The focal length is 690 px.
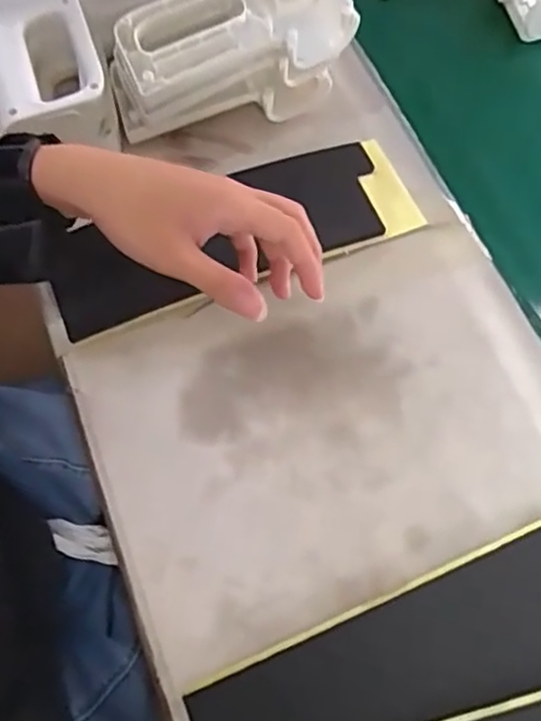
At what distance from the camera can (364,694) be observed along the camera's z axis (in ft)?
1.35

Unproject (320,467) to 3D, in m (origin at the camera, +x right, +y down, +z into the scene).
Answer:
(0.035, 0.074, 0.484)

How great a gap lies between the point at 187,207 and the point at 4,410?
0.28 meters

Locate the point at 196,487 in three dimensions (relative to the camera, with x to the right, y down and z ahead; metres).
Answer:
(-0.051, 0.087, 0.476)

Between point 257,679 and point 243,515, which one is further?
point 243,515

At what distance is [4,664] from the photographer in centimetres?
49.7

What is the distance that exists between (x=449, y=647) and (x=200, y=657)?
152mm

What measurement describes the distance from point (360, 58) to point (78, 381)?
0.40 meters

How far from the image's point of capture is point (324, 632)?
42.9 cm

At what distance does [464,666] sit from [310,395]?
0.667 ft

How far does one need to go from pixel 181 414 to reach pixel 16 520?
16.2cm

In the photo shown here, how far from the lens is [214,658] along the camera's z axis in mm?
432

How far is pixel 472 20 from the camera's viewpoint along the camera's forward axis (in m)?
0.71

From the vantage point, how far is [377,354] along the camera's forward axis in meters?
0.52

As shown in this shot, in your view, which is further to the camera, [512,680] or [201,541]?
[201,541]

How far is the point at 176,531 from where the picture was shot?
466mm

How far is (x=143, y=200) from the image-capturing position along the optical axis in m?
0.39

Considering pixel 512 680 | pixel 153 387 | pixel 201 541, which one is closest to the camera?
pixel 512 680

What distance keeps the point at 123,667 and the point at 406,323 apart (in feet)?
1.10

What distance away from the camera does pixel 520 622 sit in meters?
0.43

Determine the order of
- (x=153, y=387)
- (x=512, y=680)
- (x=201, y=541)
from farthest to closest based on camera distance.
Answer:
(x=153, y=387), (x=201, y=541), (x=512, y=680)

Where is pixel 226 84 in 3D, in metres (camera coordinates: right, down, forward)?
(-0.036, -0.224, 0.559)

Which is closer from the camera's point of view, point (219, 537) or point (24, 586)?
point (219, 537)
